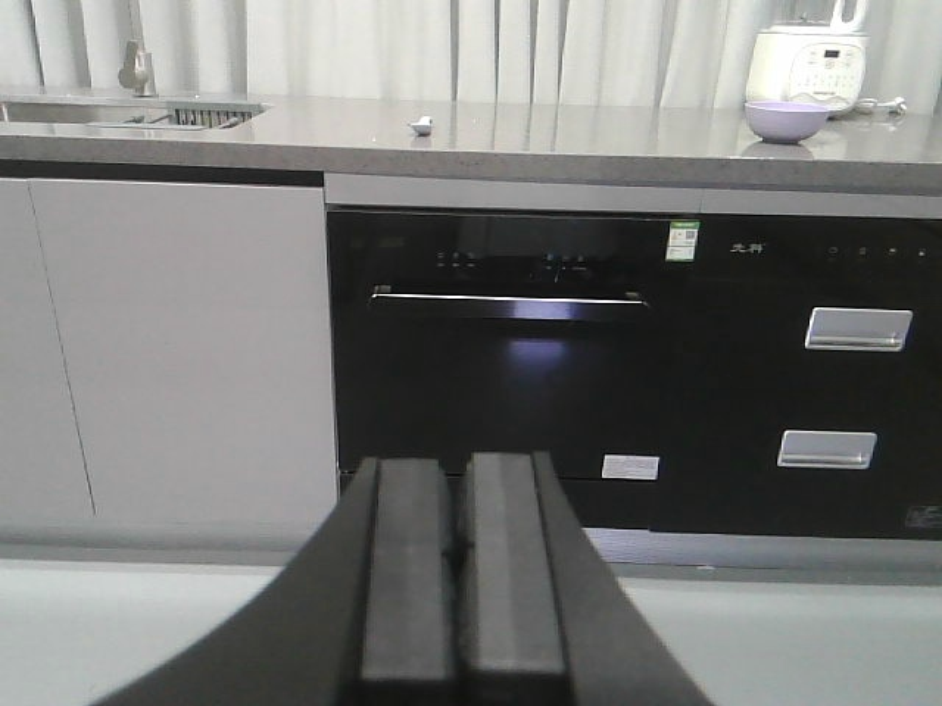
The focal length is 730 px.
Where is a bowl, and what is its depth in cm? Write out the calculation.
Position in the image: (786, 121)
Edges: (787, 102), (787, 143)
Size in the image = 143 - 102 = 41 px
Physical size ≈ 6.7 cm
Depth = focal length * physical size / size in the image = 730 * 6.7 / 41 = 119.3 cm
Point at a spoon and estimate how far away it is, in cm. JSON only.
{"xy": [421, 127], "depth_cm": 120.5}
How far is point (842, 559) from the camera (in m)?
1.402
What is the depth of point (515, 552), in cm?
8.8
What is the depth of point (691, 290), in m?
1.178
